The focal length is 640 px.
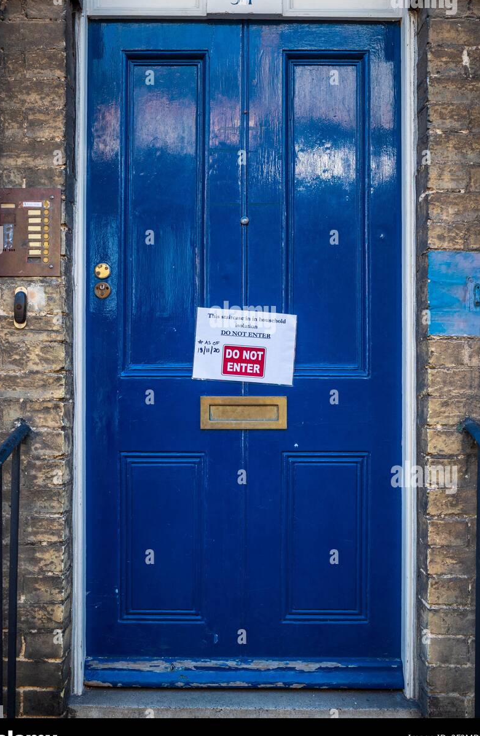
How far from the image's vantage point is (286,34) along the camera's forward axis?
2667 millimetres

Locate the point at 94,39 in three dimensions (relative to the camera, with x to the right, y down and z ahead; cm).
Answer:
(-62, -140, 265)

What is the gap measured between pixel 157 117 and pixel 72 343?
1033mm

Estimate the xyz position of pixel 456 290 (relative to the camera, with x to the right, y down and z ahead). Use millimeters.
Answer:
(851, -303, 2482)

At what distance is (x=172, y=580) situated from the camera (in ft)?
8.91

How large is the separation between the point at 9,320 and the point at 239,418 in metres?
1.01

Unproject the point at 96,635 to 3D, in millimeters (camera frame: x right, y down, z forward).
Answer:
(-603, 1125, 2718)

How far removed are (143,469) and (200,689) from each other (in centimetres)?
93

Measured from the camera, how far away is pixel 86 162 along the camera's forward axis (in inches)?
105

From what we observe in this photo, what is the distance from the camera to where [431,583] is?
2.50m

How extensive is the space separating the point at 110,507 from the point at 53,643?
0.55m

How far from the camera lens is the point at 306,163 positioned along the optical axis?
268 cm

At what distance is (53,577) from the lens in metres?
2.53

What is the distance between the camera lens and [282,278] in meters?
2.69

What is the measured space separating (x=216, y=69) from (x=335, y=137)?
1.92 feet

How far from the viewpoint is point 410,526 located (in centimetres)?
265

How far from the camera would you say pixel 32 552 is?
253 cm

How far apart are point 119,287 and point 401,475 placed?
1429 mm
